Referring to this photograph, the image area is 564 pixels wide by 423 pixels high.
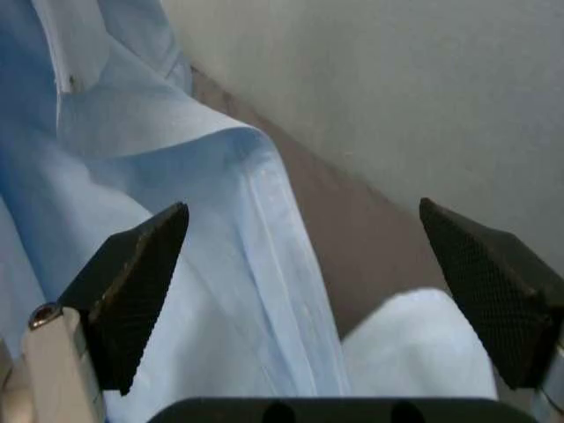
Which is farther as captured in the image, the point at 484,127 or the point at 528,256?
the point at 484,127

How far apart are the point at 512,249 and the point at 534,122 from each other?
0.230 m

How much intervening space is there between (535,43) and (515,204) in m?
0.109

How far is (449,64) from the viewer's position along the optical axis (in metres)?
0.273

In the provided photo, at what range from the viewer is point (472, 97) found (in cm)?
26.9

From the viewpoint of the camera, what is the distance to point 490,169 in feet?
0.911

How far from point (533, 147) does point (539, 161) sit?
0.036 feet

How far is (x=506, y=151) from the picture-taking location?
0.265 metres

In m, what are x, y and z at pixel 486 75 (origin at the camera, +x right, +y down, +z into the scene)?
(0.188, -0.094, 0.256)

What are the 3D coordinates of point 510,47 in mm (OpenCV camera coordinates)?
(196, -105, 239)

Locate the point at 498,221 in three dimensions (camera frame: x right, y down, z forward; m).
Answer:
(0.223, 0.006, 0.288)

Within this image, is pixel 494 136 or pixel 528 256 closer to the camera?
pixel 528 256

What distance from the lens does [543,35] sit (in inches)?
8.83

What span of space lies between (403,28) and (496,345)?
277 mm

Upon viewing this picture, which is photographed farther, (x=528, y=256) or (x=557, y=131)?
(x=557, y=131)

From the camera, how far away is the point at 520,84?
0.796 ft

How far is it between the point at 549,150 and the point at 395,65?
0.486 feet

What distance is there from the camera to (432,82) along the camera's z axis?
0.947 ft

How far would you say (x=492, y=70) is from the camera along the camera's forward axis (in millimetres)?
252

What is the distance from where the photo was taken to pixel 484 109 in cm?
26.6
